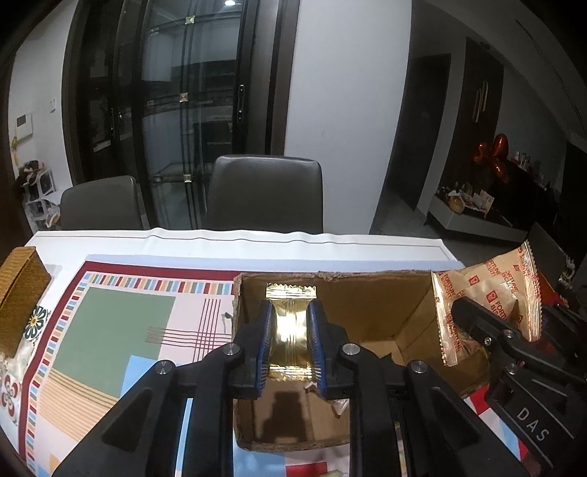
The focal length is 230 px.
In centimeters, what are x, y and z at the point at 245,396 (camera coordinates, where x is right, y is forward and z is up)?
(-1.6, 6.5, -5.1)

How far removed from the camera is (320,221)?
74.4cm

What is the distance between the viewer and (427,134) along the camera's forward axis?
205.8 cm

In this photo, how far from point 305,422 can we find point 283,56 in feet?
4.050

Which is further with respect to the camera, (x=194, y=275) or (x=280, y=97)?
(x=280, y=97)

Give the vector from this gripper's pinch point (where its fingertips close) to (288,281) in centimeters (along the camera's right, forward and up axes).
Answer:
(-0.2, 7.3, 0.6)

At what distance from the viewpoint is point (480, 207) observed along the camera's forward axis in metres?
1.747

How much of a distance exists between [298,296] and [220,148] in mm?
1254

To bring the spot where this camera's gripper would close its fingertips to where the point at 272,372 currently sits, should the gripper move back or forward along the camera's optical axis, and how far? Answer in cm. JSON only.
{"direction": "back", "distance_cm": 3.1}

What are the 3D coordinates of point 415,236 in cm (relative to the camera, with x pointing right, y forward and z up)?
(123.4, 200.5, 13.0)

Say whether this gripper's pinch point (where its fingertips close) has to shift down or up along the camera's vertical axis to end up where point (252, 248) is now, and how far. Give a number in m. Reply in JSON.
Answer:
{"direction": "up", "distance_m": 0.038}

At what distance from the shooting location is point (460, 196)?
1707mm

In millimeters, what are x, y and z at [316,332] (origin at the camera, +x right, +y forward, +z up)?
(11, 89, -34)

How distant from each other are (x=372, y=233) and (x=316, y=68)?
1.467 m

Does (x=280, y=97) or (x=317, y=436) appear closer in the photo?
(x=317, y=436)

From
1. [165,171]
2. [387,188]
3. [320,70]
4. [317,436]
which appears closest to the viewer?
[317,436]

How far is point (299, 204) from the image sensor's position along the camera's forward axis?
2.371ft

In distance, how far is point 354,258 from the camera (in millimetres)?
479

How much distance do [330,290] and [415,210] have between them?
2.710 metres

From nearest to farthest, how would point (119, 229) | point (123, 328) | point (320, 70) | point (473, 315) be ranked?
point (473, 315), point (123, 328), point (119, 229), point (320, 70)

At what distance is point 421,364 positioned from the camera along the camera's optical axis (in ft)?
0.207

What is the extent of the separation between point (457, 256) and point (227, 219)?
6.933 ft

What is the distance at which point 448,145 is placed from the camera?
171.7 centimetres

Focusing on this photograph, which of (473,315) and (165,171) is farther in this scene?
(165,171)

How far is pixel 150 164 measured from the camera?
45.69 inches

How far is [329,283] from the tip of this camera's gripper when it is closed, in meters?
0.089

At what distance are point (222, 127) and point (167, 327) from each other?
1.123 m
